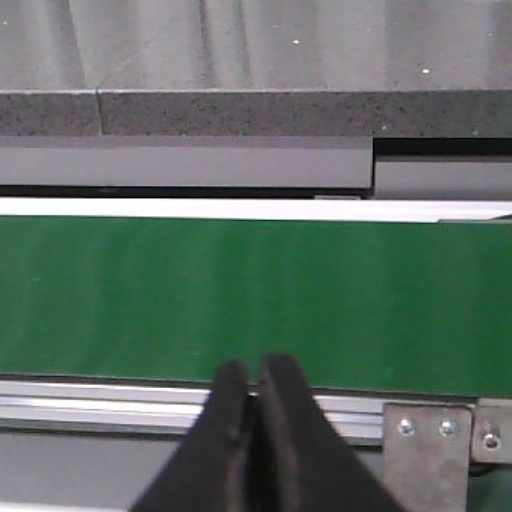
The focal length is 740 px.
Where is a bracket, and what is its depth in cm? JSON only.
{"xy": [424, 435], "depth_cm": 29.3}
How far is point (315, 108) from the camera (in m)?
0.582
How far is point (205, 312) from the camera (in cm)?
35.0
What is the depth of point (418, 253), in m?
0.390
